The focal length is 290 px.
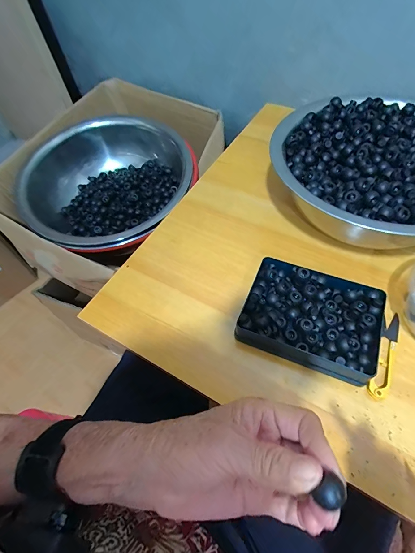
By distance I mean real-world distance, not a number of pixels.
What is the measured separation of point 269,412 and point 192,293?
20.2cm

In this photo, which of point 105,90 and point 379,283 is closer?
point 379,283

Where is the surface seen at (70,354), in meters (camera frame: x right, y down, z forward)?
(-0.387, 0.220, 0.826)

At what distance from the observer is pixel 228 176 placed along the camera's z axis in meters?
0.505

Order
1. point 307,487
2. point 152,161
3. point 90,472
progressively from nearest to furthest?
point 307,487
point 90,472
point 152,161

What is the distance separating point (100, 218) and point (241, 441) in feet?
1.586

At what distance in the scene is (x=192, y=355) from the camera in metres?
0.331

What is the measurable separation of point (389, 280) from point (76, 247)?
47.1 cm

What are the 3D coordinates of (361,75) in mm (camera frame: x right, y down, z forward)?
(280, -366, 532)

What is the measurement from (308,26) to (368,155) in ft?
0.985

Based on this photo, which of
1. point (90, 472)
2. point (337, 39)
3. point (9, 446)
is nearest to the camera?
point (90, 472)

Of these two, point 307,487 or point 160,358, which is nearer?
point 307,487

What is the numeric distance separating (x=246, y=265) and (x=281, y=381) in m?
0.160

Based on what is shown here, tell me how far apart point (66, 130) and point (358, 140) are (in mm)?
555

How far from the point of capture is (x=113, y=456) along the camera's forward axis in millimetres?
204

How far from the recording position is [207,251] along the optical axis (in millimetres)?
417

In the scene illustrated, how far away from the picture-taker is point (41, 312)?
959 millimetres

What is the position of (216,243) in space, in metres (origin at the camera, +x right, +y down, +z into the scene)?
(0.013, -0.049, 0.426)

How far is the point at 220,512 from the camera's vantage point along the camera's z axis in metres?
0.200

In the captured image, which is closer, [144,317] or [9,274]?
[144,317]

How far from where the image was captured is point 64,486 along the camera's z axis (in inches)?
8.39

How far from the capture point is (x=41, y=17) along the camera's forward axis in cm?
67.6

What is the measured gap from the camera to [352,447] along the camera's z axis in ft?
0.911
